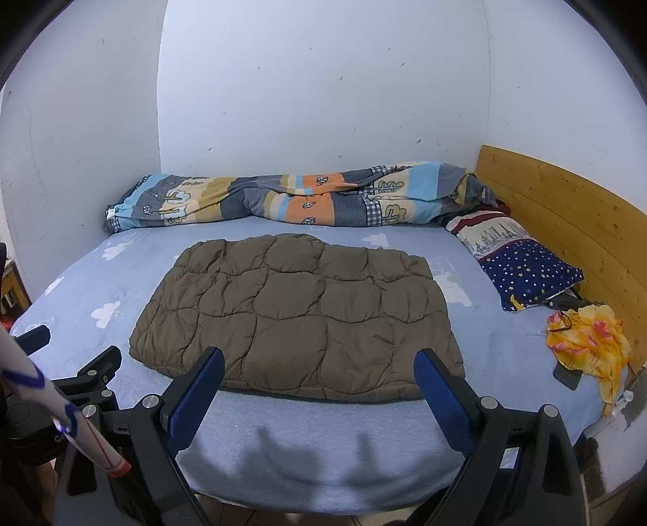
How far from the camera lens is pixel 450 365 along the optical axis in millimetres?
307

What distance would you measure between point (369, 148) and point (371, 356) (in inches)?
46.89

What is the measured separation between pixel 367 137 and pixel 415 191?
1.695ft

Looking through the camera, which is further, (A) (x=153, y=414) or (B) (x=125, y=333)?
(B) (x=125, y=333)

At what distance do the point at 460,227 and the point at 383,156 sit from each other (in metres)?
0.604

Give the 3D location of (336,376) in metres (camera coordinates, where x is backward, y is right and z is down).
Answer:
(-0.296, 0.020, 0.121)

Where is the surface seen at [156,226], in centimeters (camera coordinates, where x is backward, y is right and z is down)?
(-87.4, -69.1, -22.7)

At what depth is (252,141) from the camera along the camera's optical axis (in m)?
1.158

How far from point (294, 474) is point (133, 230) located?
1093mm

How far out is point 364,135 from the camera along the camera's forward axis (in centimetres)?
113.6

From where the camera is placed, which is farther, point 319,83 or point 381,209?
point 319,83

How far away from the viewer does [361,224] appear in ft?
2.858

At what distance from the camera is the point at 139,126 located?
0.887 m

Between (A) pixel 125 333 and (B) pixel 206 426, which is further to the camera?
(A) pixel 125 333

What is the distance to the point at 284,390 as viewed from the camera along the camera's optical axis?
29.8cm

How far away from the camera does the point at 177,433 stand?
0.203 ft

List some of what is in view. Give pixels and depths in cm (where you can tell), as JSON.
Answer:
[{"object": "brown quilted jacket", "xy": [297, 311], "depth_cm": 34.2}, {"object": "wooden headboard", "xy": [566, 218]}, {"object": "rolled patterned duvet", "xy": [299, 198], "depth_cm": 88.8}, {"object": "blue cloud-print bed", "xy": [307, 457], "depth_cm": 26.0}, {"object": "starry pillow", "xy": [530, 275], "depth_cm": 51.8}]

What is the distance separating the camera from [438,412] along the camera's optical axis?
0.085m
